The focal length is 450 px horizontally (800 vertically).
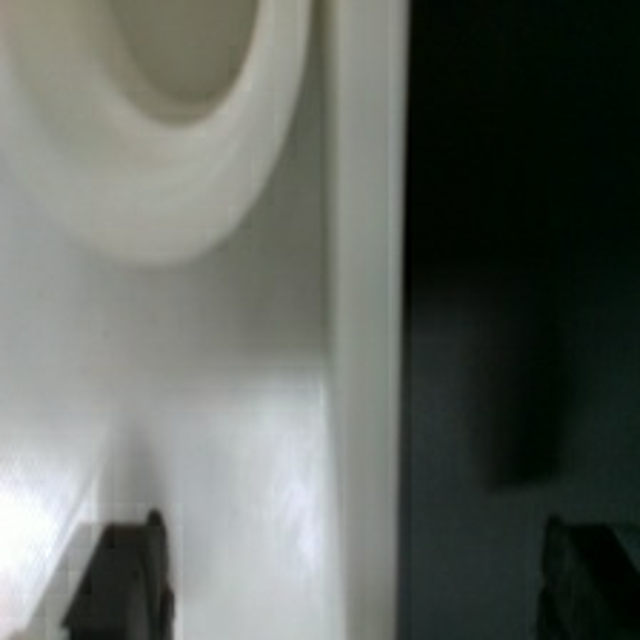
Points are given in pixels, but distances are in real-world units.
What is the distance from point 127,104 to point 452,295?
0.203ft

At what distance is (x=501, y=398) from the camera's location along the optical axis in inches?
3.76

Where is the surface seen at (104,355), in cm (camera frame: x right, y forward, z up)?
(-4.2, 8.7, -0.4)

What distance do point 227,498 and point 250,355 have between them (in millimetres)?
19

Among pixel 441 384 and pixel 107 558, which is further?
pixel 441 384

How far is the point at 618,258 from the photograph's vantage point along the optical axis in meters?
0.090

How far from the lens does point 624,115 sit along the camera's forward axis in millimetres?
84

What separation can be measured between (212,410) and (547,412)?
0.070 meters

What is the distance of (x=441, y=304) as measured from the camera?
90mm

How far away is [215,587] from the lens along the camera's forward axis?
99 mm

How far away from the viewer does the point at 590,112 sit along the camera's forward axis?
0.275ft

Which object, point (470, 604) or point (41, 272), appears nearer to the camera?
point (41, 272)

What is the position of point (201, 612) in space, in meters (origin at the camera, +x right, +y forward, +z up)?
(-0.027, 0.100, -0.037)

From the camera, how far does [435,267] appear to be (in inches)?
3.48

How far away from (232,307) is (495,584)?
0.231ft

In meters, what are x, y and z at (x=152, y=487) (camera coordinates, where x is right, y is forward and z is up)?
(-0.035, 0.093, -0.020)

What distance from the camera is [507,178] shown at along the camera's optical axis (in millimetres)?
86

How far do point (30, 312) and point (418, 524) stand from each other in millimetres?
82

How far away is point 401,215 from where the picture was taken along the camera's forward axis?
86mm

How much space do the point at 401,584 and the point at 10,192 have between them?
0.296ft
